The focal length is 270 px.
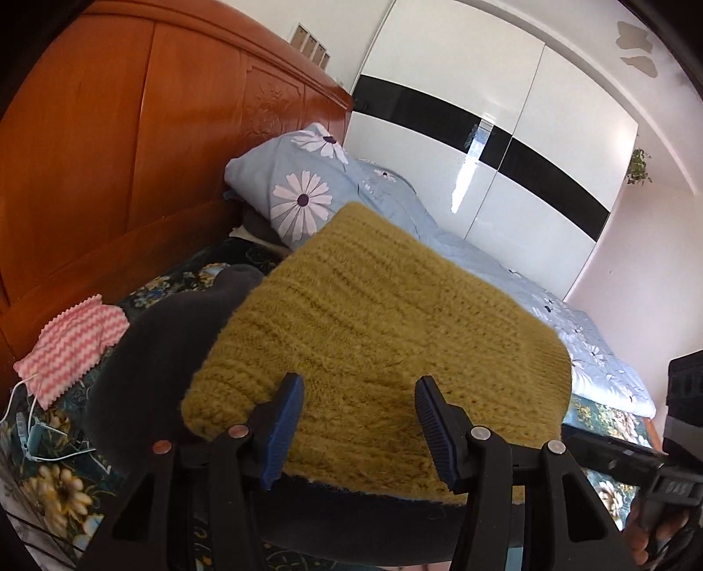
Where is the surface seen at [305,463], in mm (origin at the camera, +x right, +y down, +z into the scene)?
(-20, 63, 94)

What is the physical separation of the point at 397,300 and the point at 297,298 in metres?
0.066

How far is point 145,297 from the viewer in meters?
0.389

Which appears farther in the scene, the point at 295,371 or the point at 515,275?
the point at 515,275

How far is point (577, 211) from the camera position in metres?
1.355

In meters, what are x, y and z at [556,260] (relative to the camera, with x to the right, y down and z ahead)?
(1.502, -0.350, 1.580)

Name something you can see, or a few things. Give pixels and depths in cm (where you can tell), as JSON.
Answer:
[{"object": "pink-and-white zigzag cloth", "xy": [70, 348]}, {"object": "dark grey garment", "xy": [166, 348], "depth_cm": 11.7}, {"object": "light-blue daisy duvet", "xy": [352, 198]}, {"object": "white wardrobe", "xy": [505, 145], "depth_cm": 130.0}, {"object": "folded mustard-yellow knit sweater", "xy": [373, 333]}, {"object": "orange wooden headboard", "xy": [110, 154]}]

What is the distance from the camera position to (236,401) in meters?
0.094

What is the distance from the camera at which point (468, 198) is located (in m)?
1.547

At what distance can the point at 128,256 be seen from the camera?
0.349m

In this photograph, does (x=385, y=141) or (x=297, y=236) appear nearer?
(x=297, y=236)

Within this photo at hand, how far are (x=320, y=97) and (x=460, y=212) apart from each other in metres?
1.174

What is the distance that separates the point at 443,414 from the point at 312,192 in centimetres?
53.7

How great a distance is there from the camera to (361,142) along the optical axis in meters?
1.510

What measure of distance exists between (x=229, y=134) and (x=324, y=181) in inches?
9.97

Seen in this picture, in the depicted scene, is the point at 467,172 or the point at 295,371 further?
the point at 467,172

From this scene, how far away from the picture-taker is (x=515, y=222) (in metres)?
1.542

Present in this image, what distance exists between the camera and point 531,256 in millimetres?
1626
